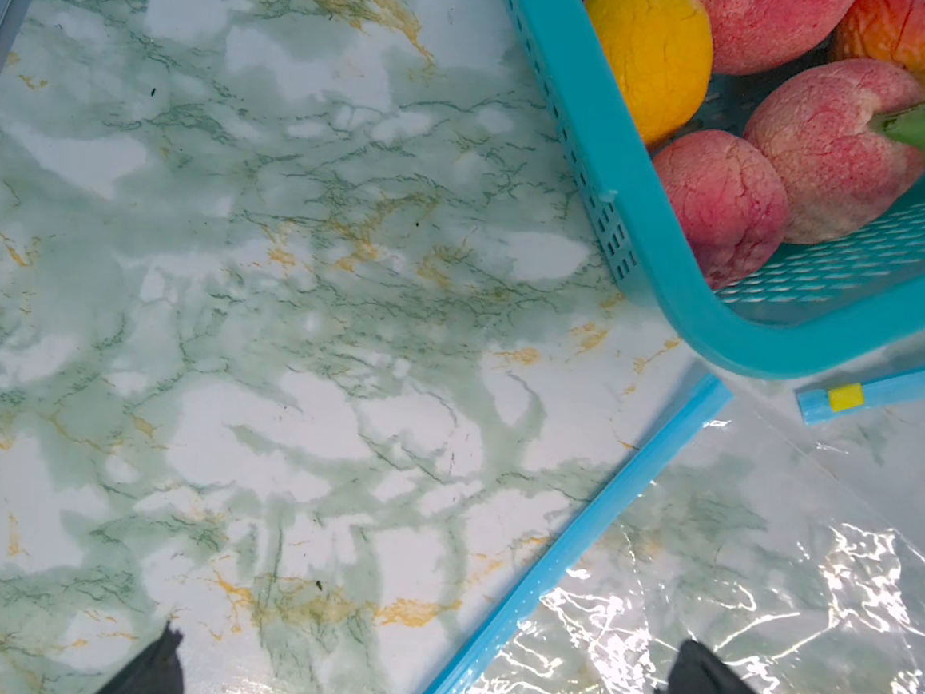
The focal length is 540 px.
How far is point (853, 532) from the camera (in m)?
0.245
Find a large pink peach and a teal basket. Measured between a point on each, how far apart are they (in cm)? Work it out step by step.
Large pink peach: pixel (847, 169), depth ≈ 20.1 cm
Teal basket: pixel (825, 299), depth ≈ 16.3 cm
Offset across the image ≈ 6.2 cm
Depth offset = 20.1 − 16.3 = 3.8 cm
Straight-line distance = √(offset across the image² + depth offset²) = √(6.2² + 3.8²) = 7.3 cm
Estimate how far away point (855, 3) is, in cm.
21.9
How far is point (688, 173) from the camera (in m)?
0.203
